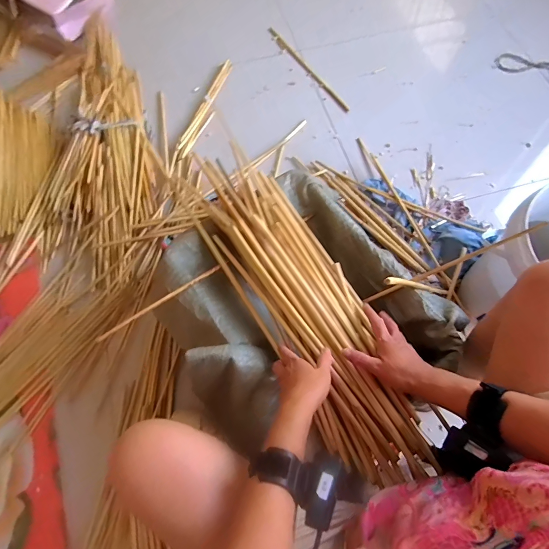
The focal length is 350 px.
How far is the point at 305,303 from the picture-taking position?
57.9 cm

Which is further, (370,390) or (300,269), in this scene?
(300,269)

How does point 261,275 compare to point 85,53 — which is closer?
point 261,275

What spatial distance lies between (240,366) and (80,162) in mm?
901

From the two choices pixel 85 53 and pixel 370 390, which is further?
pixel 85 53

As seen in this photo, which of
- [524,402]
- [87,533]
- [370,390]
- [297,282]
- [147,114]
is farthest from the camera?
[147,114]

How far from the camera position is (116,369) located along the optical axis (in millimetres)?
903

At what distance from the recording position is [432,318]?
600 mm

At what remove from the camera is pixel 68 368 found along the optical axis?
0.910 m

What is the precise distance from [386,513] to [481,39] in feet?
5.674

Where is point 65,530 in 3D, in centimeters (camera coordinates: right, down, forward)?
(-46.4, 57.1, 76.9)

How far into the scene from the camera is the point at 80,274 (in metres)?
1.024

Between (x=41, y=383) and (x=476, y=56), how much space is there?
6.352ft

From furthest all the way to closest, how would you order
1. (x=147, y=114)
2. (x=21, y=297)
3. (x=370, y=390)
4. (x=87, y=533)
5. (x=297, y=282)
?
(x=147, y=114) → (x=21, y=297) → (x=87, y=533) → (x=297, y=282) → (x=370, y=390)

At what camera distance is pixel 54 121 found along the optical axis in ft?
4.160

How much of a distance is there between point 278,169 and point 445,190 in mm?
524

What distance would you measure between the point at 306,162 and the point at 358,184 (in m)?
0.201

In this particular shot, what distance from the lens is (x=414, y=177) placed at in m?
1.106

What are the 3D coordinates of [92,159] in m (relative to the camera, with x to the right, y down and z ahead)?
(-0.541, -0.339, 1.115)

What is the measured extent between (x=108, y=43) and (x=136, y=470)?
1567 mm

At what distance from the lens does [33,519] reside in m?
0.771

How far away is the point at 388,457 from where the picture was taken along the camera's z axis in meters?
0.487

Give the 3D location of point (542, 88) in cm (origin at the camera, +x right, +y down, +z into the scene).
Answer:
(98.9, -68.0, 128.5)
